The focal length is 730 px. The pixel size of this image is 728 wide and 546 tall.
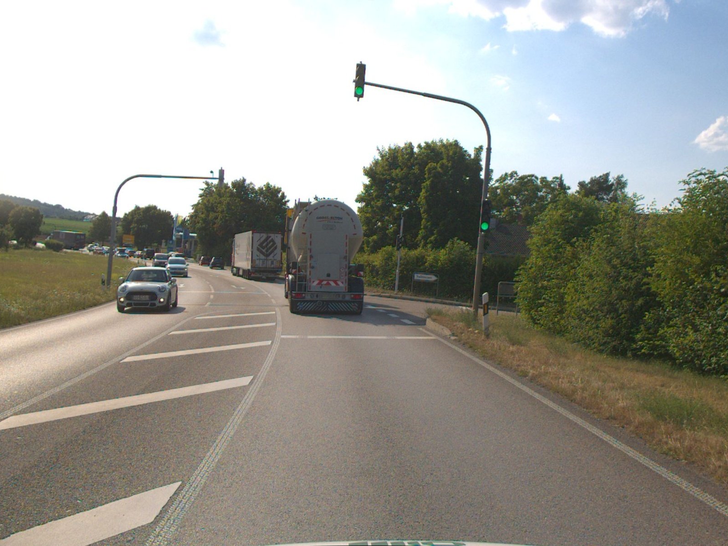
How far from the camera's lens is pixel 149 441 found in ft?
21.0

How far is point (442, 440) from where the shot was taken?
6.75 m

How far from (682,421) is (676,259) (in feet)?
20.8

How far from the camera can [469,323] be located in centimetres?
1854

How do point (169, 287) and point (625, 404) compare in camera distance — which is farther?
point (169, 287)

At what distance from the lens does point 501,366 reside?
39.7 ft

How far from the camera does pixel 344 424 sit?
7229 millimetres

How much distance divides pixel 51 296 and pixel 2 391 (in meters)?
17.4

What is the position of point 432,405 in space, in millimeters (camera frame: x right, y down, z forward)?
(789, 1443, 8424)

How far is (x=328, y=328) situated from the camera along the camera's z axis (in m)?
19.0

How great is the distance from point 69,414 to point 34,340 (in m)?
8.35

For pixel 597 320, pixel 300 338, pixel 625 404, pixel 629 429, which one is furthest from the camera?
pixel 300 338

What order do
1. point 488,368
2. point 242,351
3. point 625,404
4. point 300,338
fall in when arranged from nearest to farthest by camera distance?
point 625,404, point 488,368, point 242,351, point 300,338

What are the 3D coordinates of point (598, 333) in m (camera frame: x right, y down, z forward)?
(4.66, 1.15, 14.60)

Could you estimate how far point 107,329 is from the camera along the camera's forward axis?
704 inches

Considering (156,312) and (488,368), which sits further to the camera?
(156,312)

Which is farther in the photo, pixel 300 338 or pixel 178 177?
pixel 178 177

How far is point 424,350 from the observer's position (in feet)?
46.7

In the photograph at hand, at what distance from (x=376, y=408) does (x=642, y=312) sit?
24.6ft

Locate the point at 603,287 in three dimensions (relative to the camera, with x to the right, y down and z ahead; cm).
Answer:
(480, 28, 1471)

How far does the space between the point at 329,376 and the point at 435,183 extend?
38056 millimetres

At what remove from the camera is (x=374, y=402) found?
8.53m

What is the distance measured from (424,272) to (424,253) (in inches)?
81.1
